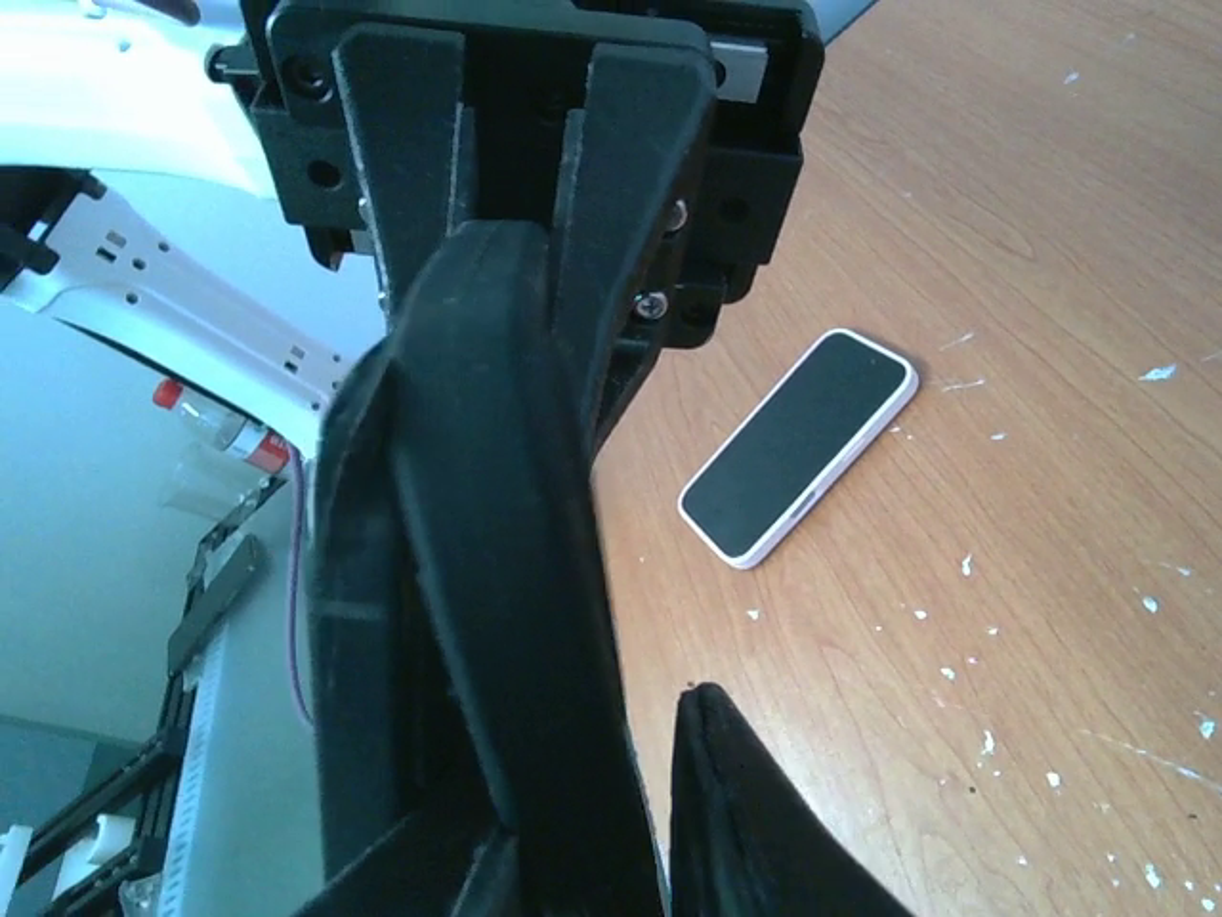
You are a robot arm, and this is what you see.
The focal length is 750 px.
<question>In the real world, how long is the phone located at (846,390)? Roughly is fine.</question>
<answer>~15 centimeters.</answer>
<question>What distance separates the phone located at (846,390) from the camera? Roughly is fine.</question>
<answer>~43 centimeters.</answer>
